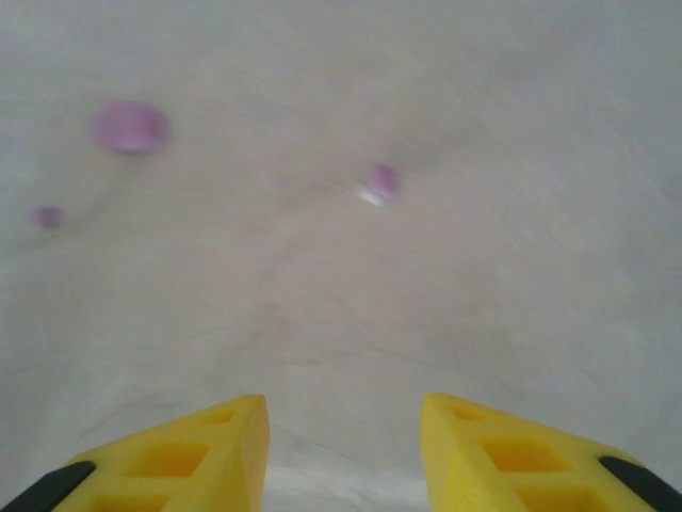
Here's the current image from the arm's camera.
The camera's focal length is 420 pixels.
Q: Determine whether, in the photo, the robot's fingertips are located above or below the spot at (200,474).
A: above
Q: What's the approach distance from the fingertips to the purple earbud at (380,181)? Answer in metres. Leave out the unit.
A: 0.229
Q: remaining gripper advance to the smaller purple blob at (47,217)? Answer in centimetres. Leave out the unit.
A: 30.7
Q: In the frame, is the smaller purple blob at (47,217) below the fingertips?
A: no
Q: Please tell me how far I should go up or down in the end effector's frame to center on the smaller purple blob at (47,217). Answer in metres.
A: 0.069 down
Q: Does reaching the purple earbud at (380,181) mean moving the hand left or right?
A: right
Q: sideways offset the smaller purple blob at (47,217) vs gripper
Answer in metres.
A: 0.281 to the left
